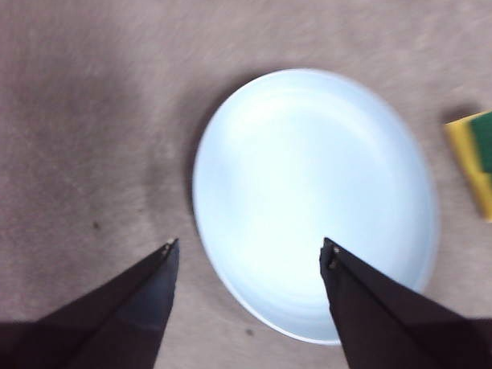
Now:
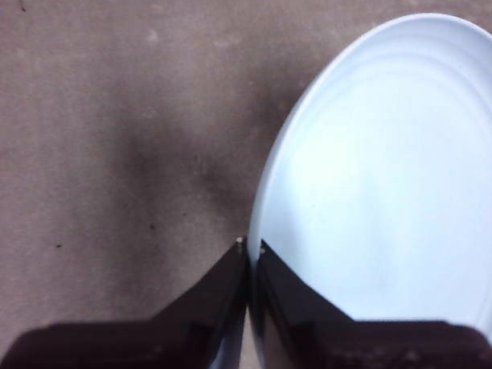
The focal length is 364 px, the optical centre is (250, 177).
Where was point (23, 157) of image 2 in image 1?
out of view
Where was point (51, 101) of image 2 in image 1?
out of view
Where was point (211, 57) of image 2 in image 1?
[185, 4]
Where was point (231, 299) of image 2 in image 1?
on the gripper
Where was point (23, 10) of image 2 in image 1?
out of view
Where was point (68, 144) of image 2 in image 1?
out of view
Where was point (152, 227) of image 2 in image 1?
[96, 225]
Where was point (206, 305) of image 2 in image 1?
on the gripper
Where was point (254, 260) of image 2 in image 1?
on the gripper
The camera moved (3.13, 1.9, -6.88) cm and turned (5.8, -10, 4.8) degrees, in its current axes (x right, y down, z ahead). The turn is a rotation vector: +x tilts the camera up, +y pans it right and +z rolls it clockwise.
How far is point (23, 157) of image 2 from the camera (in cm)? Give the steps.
Same point in image 1: out of view, so can't triangulate
Estimated depth: about 31.5 cm
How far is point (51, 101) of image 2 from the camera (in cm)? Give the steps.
Same point in image 1: out of view, so can't triangulate
Estimated depth: about 33.7 cm
